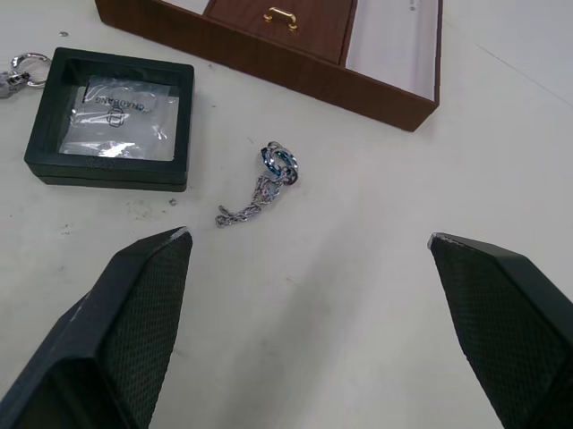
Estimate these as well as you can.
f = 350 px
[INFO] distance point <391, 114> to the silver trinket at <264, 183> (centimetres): 9.9
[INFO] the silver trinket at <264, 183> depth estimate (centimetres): 18.6
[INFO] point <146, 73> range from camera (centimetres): 18.3
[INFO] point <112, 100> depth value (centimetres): 17.9
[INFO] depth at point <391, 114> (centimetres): 22.3
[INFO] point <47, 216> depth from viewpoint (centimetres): 15.6
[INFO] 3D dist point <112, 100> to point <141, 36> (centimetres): 5.5
